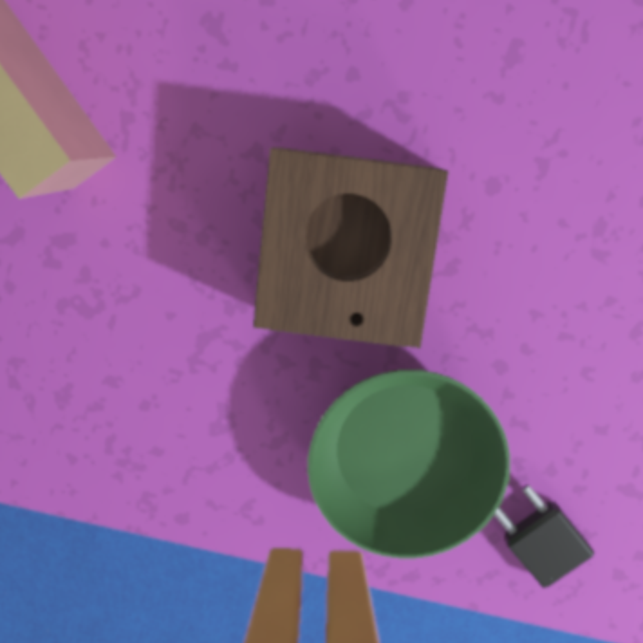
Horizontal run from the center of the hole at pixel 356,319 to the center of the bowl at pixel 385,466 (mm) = 77
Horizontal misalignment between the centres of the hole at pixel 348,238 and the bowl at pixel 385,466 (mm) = 112
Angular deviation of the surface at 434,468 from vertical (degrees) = 90
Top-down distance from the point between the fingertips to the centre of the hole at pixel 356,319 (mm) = 11
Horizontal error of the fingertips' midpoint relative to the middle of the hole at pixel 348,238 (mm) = 32
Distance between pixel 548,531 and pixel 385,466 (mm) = 88
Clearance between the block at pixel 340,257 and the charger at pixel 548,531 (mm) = 97
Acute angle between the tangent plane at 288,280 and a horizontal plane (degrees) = 0
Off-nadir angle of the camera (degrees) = 12
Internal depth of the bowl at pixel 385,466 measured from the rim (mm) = 22
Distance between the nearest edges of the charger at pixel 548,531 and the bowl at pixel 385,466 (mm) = 14
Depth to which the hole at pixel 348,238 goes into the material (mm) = 16
